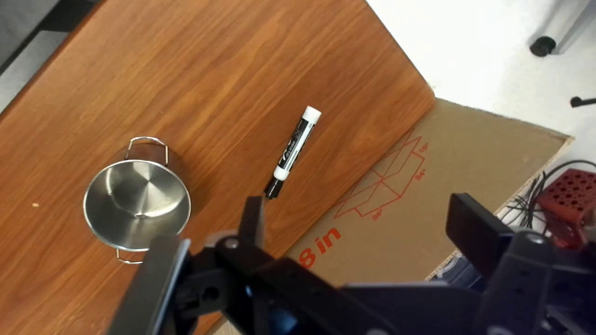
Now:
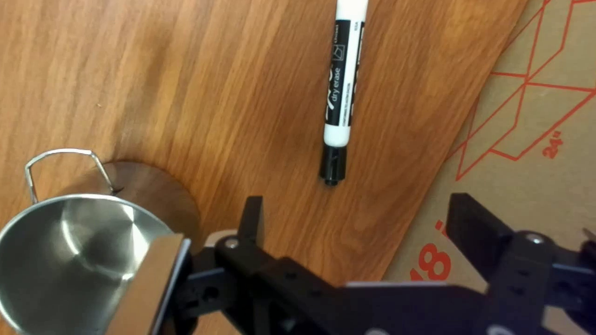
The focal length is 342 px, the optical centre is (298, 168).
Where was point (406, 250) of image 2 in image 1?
[295, 249]
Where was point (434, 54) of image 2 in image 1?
[344, 150]
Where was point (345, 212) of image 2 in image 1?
[270, 216]
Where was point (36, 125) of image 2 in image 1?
[120, 109]
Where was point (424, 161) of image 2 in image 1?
[322, 202]
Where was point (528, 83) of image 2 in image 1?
[381, 181]
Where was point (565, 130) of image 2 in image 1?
[384, 209]
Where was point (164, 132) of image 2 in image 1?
[189, 138]
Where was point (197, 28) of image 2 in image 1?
[231, 94]
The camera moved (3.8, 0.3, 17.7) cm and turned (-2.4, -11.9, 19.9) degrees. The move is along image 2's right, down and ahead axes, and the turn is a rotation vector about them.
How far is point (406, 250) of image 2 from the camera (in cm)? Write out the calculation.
Same point in image 1: (295, 249)
Lens distortion: small
Without the rotation = (295, 249) rotated by (2.4, 11.9, -19.9) degrees = (391, 220)
Shift in y = 220 - 250 = -30 px
Pixels from centre = 220 - 168 = 52 px
Depth = (focal length * move down - pixels from centre * move ahead) / shift = (342 * 0.3 - 52 * 17.7) / (-30) = (102.6 - 920.4) / (-30) = -817.8 / (-30) = 27.3 cm
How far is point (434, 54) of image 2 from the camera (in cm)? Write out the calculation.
Same point in image 1: (344, 150)
Lens distortion: small
Without the rotation = (344, 150) rotated by (2.4, 11.9, -19.9) degrees = (406, 107)
Shift in y = 107 - 54 = 53 px
Pixels from centre = 107 - 168 = -61 px
Depth = (focal length * move down - pixels from centre * move ahead) / shift = (342 * 0.3 - (-61) * 17.7) / 53 = (102.6 - (-1079.7)) / 53 = 1182.3 / 53 = 22.3 cm
